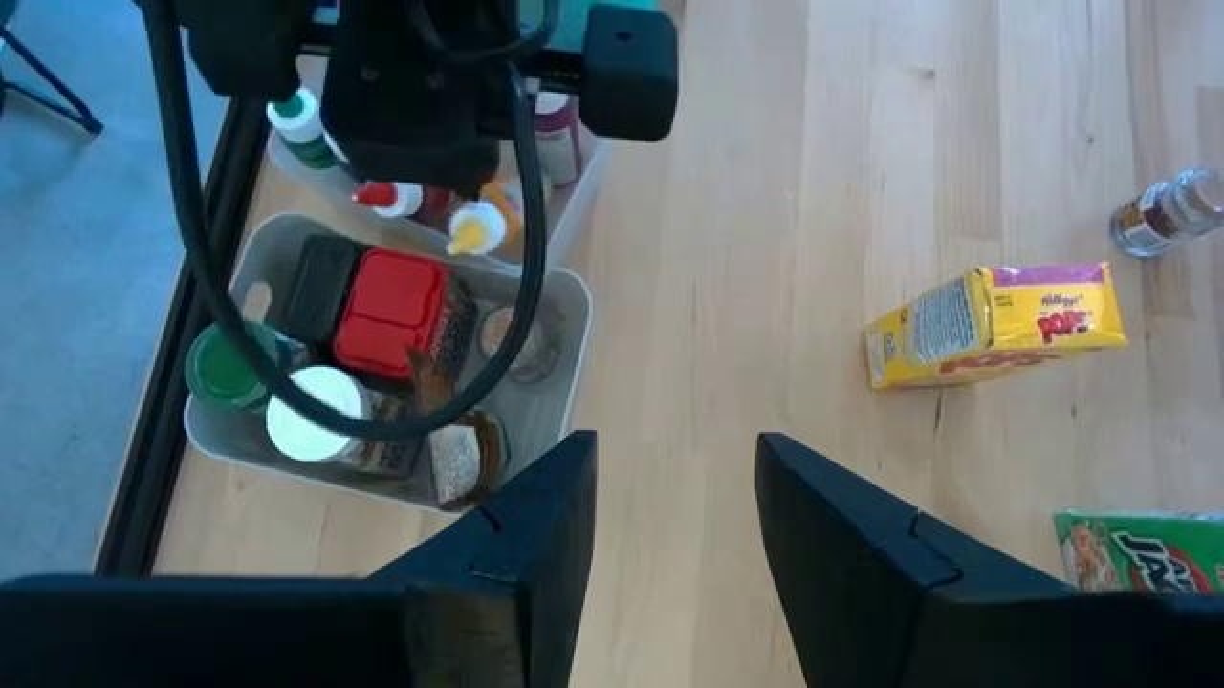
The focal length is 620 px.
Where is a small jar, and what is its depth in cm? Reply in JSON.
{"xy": [1175, 213], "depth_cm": 38.4}
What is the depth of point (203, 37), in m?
0.220
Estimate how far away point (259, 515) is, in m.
0.383
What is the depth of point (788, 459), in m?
0.091
